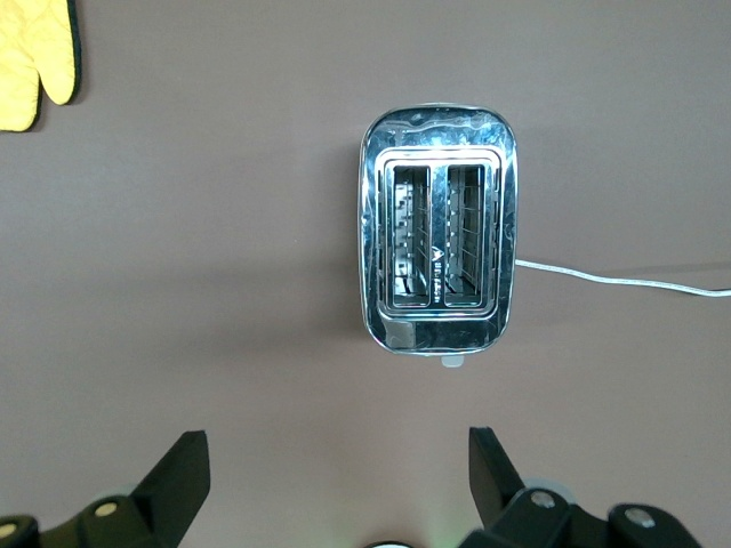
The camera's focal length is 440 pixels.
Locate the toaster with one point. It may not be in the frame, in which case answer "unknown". 438,246
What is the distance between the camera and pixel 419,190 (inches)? about 19.8 in
